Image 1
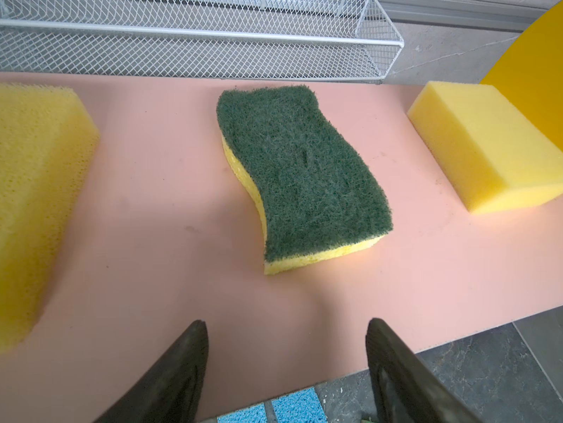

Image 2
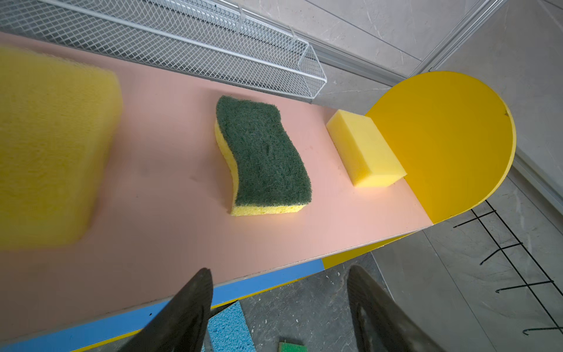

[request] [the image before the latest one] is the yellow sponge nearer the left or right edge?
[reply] Left.
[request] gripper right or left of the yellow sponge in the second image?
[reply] Right.
